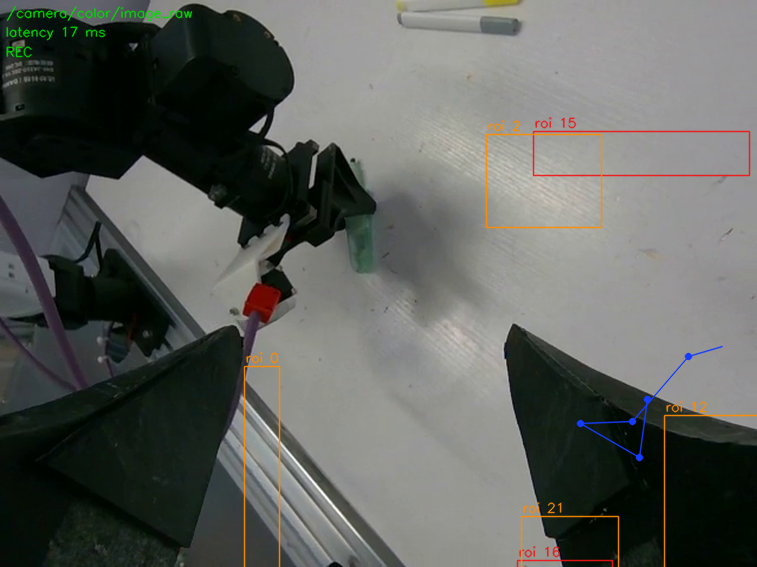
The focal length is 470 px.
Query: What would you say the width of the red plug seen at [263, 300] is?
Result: The red plug seen at [263, 300]: about 19mm.
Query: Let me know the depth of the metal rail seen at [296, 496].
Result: Approximately 491mm.
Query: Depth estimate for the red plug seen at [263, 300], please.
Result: 307mm.
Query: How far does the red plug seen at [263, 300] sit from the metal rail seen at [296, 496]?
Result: Straight line: 284mm.
